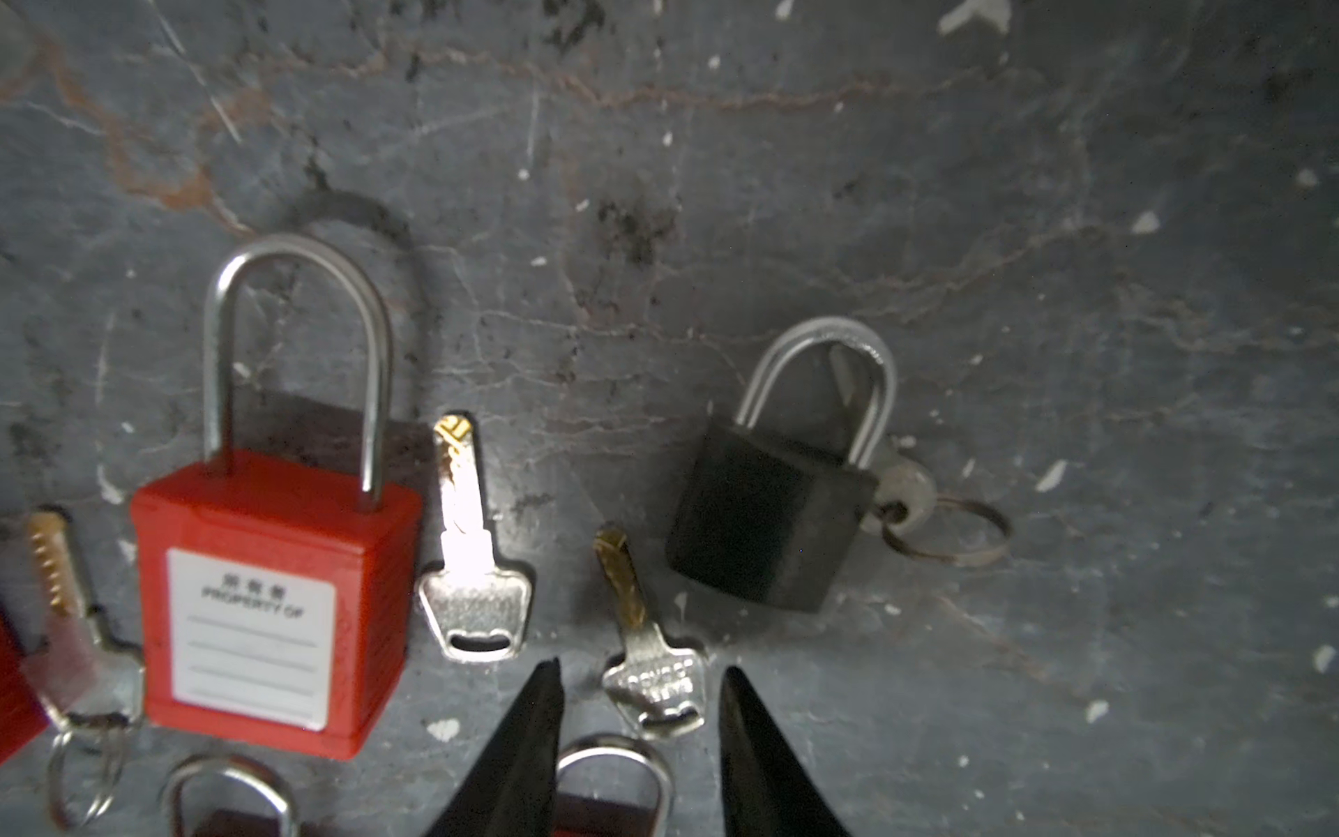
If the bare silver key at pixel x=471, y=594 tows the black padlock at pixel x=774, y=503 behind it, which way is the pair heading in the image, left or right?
Left.
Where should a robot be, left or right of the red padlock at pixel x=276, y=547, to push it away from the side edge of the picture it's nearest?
Left.
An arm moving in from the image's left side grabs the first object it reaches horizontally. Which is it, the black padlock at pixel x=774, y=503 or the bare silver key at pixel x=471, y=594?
The bare silver key.
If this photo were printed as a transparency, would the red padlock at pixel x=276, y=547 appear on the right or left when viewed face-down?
Right.
